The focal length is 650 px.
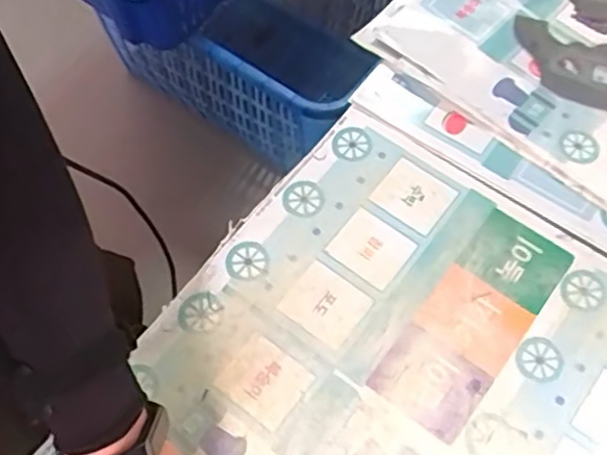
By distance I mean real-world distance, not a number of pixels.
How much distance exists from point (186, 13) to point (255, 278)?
2.450 feet

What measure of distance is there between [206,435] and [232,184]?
1.091 meters

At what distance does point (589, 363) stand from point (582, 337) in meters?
0.024

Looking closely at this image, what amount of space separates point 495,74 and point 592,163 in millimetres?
144

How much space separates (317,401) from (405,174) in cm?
24.6

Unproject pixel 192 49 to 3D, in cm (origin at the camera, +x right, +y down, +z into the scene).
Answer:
(-21.9, -34.9, 129.8)

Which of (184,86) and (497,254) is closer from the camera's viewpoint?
(497,254)

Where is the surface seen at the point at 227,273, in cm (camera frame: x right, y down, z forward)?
(-7.0, 4.3, 60.3)

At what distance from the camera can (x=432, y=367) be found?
0.567 m

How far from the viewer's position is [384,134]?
0.678 meters

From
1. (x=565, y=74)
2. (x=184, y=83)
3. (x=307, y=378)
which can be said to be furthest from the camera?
(x=184, y=83)

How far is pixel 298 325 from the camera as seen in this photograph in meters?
0.581

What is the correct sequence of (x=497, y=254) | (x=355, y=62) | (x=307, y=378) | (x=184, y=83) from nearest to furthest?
(x=307, y=378)
(x=497, y=254)
(x=184, y=83)
(x=355, y=62)

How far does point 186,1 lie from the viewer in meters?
1.172

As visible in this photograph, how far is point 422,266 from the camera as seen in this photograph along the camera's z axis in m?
0.616

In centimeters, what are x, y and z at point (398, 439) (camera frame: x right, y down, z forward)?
(7.9, 17.7, 53.9)

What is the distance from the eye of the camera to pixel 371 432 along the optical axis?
541mm

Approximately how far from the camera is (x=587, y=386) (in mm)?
565

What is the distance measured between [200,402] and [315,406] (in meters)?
0.098

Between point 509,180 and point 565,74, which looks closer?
point 509,180

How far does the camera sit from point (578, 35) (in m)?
0.771

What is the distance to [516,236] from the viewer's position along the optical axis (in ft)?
2.055
